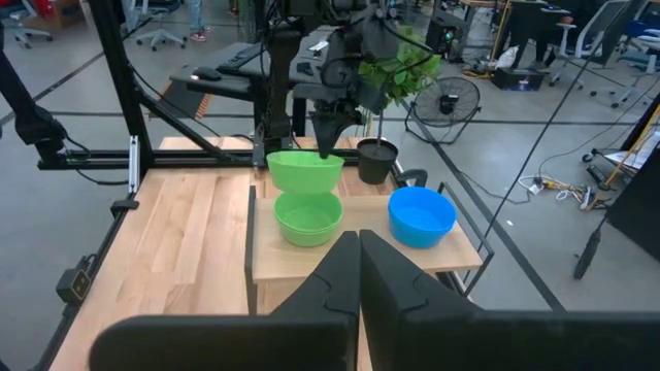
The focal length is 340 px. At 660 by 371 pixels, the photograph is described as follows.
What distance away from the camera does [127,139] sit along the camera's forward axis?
2.54 metres

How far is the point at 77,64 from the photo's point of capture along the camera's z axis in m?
3.58

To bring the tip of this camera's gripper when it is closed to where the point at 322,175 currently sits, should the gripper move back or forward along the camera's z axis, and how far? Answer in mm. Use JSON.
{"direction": "forward", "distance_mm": 439}

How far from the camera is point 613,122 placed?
353.7cm

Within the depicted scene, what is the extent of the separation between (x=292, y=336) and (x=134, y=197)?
94.7 cm

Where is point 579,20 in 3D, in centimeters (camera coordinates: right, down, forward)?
(303.8, -201.6, 398.7)

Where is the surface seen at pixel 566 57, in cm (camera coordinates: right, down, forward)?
(297.3, -161.5, 410.4)

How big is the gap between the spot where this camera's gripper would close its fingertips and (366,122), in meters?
0.52

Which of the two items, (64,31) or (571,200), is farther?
(64,31)

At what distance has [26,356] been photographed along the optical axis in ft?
4.09

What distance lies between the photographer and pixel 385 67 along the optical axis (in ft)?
2.38

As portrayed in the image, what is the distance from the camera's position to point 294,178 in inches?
21.45

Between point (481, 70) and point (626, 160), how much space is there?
2454mm

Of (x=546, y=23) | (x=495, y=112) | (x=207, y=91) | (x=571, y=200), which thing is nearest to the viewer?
(x=207, y=91)

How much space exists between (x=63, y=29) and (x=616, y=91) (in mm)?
7196

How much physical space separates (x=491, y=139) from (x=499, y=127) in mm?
316

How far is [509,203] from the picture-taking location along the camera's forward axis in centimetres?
232.9

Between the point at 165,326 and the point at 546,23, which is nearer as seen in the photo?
the point at 165,326

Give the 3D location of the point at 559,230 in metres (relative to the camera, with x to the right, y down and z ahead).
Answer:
(1.502, 0.278, 2.141)

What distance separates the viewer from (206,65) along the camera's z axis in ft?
4.57

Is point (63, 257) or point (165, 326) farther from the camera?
point (63, 257)

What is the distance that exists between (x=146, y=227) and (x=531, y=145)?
3225 millimetres

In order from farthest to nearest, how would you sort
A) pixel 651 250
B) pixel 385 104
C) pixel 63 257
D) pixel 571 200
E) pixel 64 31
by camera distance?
pixel 64 31 > pixel 571 200 > pixel 651 250 > pixel 63 257 > pixel 385 104

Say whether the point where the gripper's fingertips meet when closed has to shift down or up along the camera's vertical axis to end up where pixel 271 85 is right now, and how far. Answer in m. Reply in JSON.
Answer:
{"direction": "up", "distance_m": 0.278}

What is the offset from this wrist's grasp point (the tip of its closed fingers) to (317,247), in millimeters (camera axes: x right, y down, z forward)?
(-28, 85, 465)

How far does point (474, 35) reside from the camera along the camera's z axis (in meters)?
5.28

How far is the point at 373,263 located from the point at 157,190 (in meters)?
0.92
